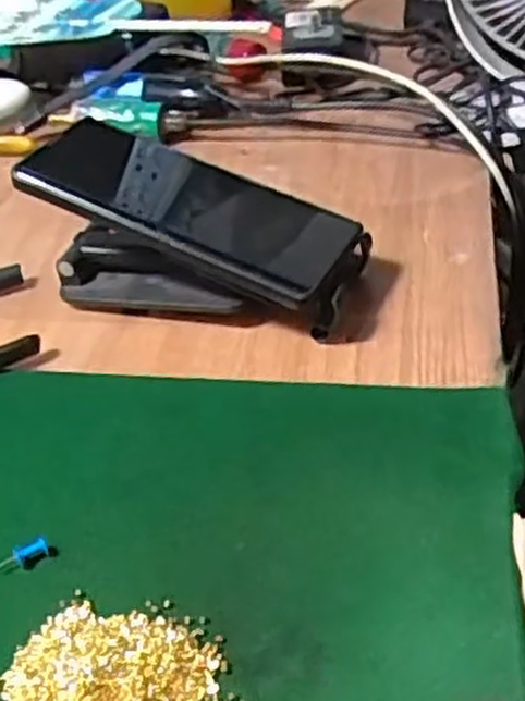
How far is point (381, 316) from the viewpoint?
0.433 m

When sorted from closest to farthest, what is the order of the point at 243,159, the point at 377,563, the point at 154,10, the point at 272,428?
the point at 377,563 < the point at 272,428 < the point at 243,159 < the point at 154,10

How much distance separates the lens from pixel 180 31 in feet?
2.025

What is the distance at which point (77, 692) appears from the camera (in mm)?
261

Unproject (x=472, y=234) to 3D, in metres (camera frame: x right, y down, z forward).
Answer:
(0.113, -0.061, 0.478)

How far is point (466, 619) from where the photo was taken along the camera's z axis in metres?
0.285

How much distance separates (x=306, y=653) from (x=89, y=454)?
0.139 m

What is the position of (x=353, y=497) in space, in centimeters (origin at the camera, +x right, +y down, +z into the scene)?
(3.6, 5.9, 33.6)

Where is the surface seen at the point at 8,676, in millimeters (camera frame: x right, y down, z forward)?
(-86, 110, 276)

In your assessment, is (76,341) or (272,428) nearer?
(272,428)

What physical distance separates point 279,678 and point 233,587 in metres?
0.041

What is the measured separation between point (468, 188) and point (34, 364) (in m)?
0.273

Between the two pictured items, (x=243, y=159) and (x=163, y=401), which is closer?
(x=163, y=401)

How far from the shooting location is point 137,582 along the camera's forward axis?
12.07 inches

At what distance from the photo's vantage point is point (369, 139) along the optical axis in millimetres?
574

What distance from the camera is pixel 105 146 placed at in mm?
473

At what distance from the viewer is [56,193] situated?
42.4 centimetres

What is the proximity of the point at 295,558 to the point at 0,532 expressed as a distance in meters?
0.119

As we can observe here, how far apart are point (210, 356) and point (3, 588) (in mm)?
153

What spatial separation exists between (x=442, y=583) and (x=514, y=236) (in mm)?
303

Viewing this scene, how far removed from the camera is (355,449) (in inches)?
14.04

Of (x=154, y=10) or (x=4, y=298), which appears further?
(x=154, y=10)

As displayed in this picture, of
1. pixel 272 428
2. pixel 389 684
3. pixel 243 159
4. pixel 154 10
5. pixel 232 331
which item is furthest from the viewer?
pixel 154 10
